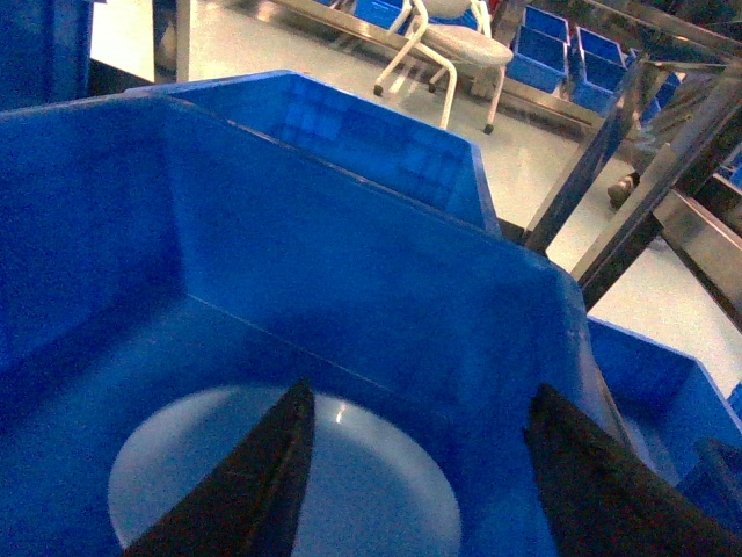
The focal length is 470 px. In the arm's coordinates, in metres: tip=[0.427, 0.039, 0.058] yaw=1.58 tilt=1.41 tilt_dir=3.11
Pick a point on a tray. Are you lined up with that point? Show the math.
Tray: at (377, 500)
Spot straight below the gripper: below the image
Error right in the image ≈ 0.053 m
Error up in the image ≈ 0.086 m
Image right, in the arm's axes = (cos(yaw), sin(yaw)) = (cos(1.58), sin(1.58)) = (-0.009, 1.000)
Image up, in the arm's axes = (-sin(yaw), cos(yaw)) = (-1.000, -0.009)
Move = error right · image right + error up · image up = 0.053 · (-0.009, 1.000) + 0.086 · (-1.000, -0.009) = (-0.086, 0.052) m
Goal = tip + move = (0.427, 0.039) + (-0.086, 0.052) = (0.341, 0.091) m
Distance to move = √((-0.086)² + 0.052²) = 0.100 m
Lined up (within 0.02 m)? 0.100 ≥ 0.02, so no
